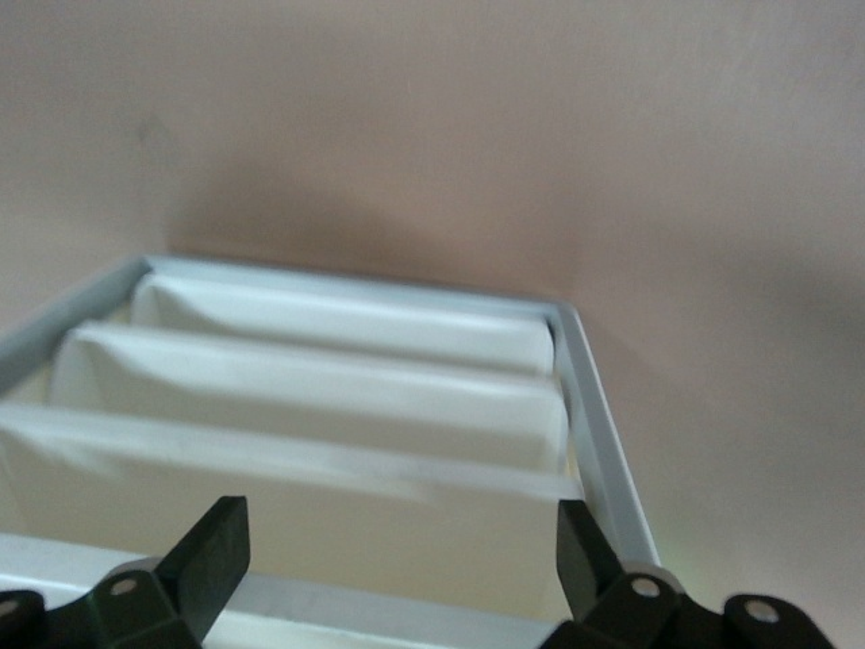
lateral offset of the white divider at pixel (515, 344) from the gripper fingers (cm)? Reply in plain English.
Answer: It's 5.8 cm to the right.
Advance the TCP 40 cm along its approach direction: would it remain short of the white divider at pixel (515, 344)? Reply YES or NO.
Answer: NO
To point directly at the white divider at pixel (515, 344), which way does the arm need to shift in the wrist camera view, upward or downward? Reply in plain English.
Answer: Head up to aim at the white divider at pixel (515, 344).
